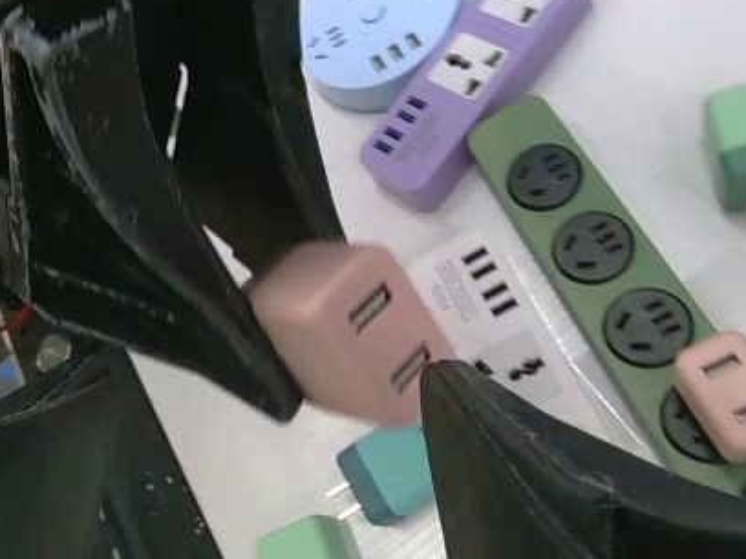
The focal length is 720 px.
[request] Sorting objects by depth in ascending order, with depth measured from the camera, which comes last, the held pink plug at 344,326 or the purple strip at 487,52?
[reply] the purple strip
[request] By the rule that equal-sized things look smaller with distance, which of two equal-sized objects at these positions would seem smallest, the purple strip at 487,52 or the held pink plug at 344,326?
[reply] the purple strip
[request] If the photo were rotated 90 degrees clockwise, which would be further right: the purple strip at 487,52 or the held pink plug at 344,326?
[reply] the purple strip
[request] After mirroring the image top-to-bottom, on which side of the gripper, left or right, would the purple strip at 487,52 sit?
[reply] right
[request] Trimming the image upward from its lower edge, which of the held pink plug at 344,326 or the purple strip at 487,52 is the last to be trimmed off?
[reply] the purple strip
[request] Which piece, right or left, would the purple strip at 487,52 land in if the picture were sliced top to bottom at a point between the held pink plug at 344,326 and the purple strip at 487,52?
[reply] right
